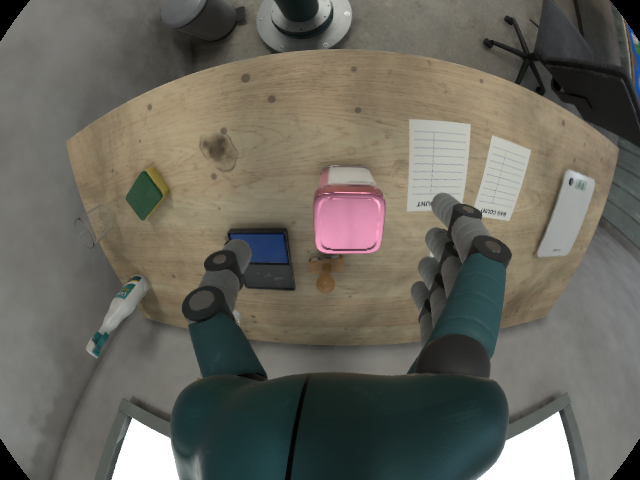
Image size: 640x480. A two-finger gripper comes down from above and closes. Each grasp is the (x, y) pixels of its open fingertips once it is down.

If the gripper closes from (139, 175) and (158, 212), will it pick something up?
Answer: Yes

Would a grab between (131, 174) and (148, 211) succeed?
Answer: No

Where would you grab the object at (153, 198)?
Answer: [[143, 168], [170, 200]]

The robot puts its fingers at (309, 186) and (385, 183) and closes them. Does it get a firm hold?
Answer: Yes

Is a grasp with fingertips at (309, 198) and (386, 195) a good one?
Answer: Yes

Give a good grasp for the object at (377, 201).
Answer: [[309, 205], [384, 191]]

